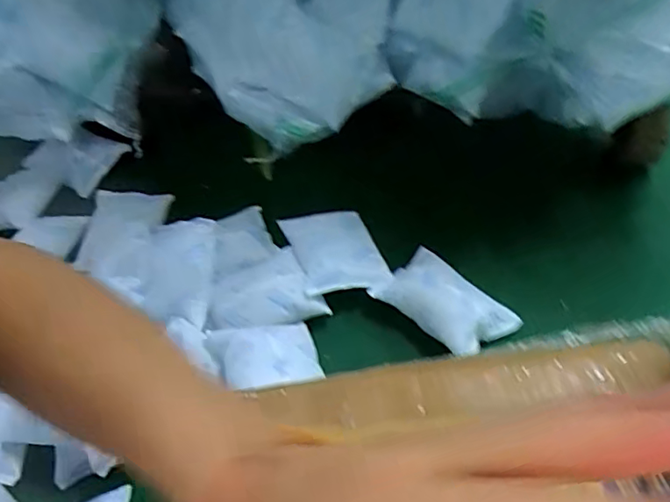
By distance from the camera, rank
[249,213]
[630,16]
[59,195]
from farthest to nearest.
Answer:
1. [59,195]
2. [249,213]
3. [630,16]

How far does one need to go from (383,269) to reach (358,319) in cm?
7.4

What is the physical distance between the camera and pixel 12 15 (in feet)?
2.370

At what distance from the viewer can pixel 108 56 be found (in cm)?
79.8

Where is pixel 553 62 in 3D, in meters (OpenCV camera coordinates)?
(0.249, -0.214, 0.646)

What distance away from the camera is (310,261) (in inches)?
29.04

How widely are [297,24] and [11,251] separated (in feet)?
1.642

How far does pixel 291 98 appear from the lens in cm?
75.6

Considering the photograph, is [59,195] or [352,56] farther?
[59,195]

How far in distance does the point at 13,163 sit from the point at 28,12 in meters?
0.330

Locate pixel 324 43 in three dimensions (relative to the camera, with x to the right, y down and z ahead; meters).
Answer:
(-0.014, -0.257, 0.705)

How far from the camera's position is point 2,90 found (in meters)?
0.796

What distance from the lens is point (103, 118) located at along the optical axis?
84.4 cm

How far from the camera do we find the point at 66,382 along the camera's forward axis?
25.6cm

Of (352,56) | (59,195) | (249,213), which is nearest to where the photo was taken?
(352,56)

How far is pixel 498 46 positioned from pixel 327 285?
0.365m

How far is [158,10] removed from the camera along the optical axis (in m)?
0.862

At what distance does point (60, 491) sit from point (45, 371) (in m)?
0.442

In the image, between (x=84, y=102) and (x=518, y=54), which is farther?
(x=84, y=102)

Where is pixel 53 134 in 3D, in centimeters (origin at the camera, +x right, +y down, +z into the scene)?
(-41.3, -17.0, 83.4)

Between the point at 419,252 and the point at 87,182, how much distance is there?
0.561 meters

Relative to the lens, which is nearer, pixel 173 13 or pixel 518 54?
pixel 518 54

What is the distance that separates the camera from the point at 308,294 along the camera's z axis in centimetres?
71.4
